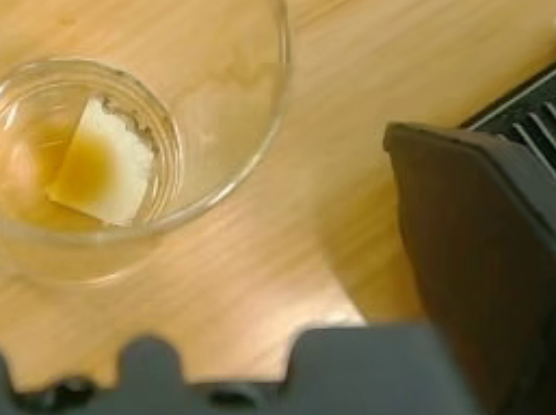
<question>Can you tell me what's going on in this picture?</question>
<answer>A clear glass with a pale, brown-stained piece of something in the bottom sits on a light wooden surface, with dark gripper parts along the bottom edge and a dark object on the right.</answer>
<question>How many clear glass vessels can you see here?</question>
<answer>Just one</answer>
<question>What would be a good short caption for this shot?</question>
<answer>Stained scrap in a clear glass</answer>
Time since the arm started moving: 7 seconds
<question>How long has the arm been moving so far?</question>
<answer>The arm has been moving for 7 seconds.</answer>
<question>What's the front-to-back distance from the spot at <511, 189> to the spot at <528, 117>, relative to the camera in centimetres? Return JSON.</question>
<answer>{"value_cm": 10.3}</answer>
<question>From where this photo was taken, how far away is the point at <104, 165> in centimetres? Return JSON.</question>
<answer>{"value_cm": 18.0}</answer>
